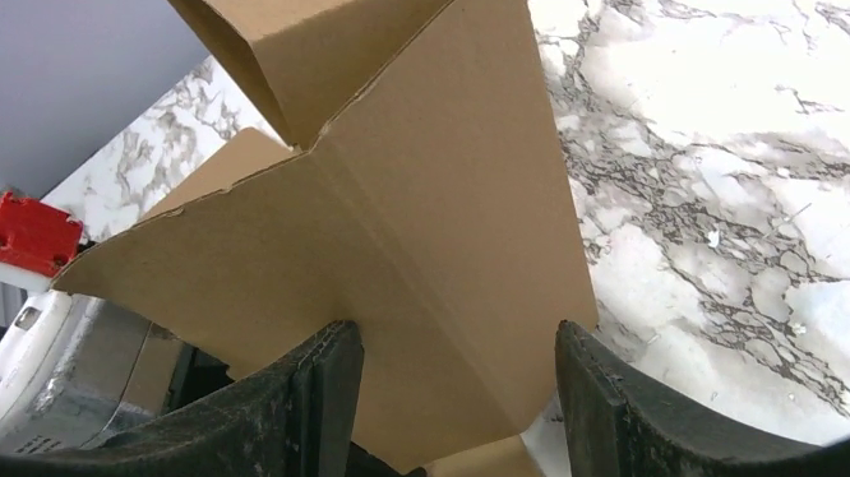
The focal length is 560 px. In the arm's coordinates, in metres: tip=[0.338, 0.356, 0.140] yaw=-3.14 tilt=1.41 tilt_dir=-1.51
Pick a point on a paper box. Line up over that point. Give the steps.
Paper box: pixel (398, 230)
Spot straight below the gripper: (494, 369)
Offset right in the image: about 0.000 m
Offset up in the image: about 0.011 m
Image right, in the arm's axes = (cos(yaw), sin(yaw)) = (cos(-3.14), sin(-3.14)) = (-1.000, -0.002)
Image up, in the arm's axes = (-sin(yaw), cos(yaw)) = (0.002, -1.000)
Move = offset right * image right + offset up * image up = 0.000 * (-1.000, -0.002) + 0.011 * (0.002, -1.000) = (0.000, -0.011) m
Target = tip + move = (0.338, 0.356) + (0.000, -0.011) = (0.338, 0.345) m
Distance to move = sqrt(0.000^2 + (-0.011)^2) = 0.011 m
Lined up already (within 0.02 m)? 0.011 < 0.02, so yes
